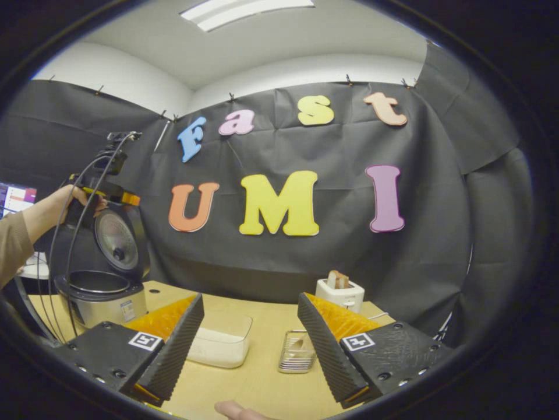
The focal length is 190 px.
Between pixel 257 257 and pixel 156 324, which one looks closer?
pixel 156 324

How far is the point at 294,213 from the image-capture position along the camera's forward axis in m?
0.81

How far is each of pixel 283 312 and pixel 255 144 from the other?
0.91m

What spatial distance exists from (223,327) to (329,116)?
1.14 meters

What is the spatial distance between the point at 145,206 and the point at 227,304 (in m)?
0.89

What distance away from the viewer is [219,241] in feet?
2.83

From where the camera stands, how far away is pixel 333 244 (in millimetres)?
728

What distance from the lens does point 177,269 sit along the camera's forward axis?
0.89 meters

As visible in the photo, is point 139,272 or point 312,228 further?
point 312,228

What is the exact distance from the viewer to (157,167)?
1129mm

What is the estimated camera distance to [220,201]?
0.93m

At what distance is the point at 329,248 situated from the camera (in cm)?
73.1

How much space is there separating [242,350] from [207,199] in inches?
32.89

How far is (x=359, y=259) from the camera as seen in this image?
0.70 meters

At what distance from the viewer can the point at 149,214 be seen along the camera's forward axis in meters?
1.01

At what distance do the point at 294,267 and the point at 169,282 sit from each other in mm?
729

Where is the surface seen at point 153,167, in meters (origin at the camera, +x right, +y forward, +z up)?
(-0.880, 1.132, 0.379)

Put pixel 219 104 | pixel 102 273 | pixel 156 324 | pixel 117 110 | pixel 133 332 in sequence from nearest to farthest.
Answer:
1. pixel 133 332
2. pixel 156 324
3. pixel 102 273
4. pixel 117 110
5. pixel 219 104

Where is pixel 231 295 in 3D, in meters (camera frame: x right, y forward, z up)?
(-0.214, 0.796, -0.451)

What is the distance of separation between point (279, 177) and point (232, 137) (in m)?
0.44

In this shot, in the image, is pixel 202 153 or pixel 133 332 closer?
pixel 133 332

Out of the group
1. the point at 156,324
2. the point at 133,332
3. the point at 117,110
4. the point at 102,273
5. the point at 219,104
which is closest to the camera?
the point at 133,332

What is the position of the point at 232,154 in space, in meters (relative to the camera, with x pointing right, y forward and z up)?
(-0.249, 0.999, 0.351)
